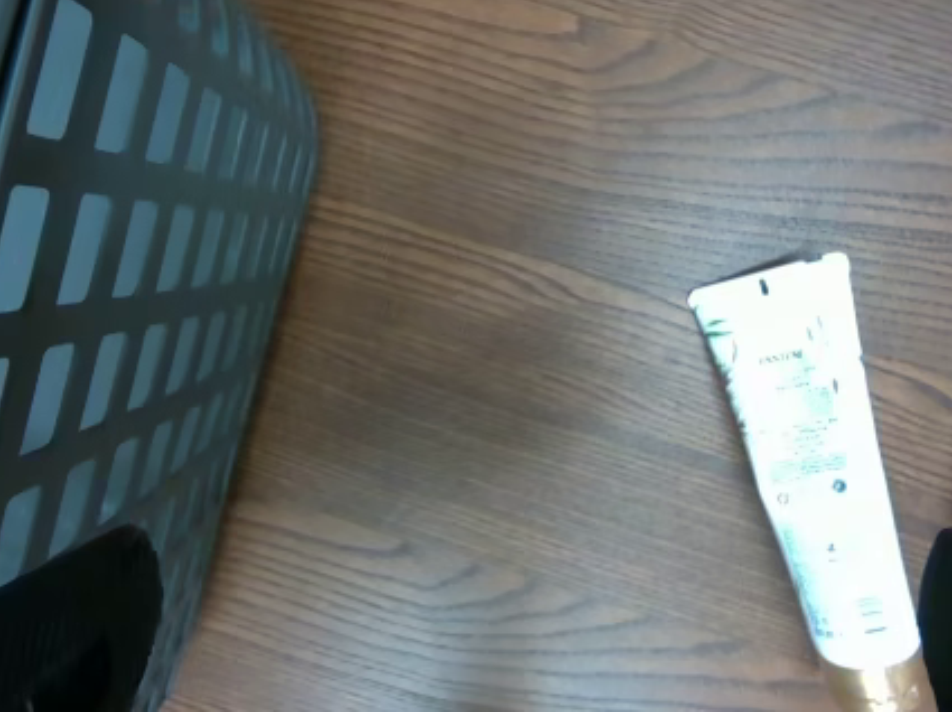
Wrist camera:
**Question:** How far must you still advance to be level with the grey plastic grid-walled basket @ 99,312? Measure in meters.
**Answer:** 0.090 m

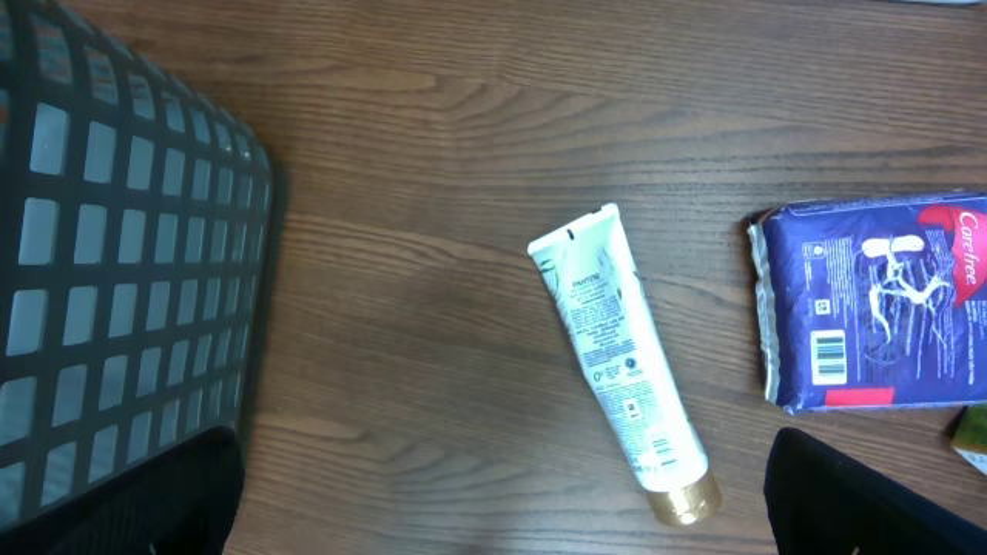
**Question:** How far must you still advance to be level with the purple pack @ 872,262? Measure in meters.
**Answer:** 0.195 m

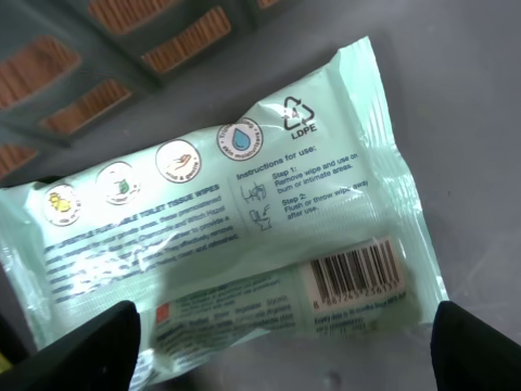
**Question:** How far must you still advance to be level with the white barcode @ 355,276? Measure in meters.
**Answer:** 0.012 m

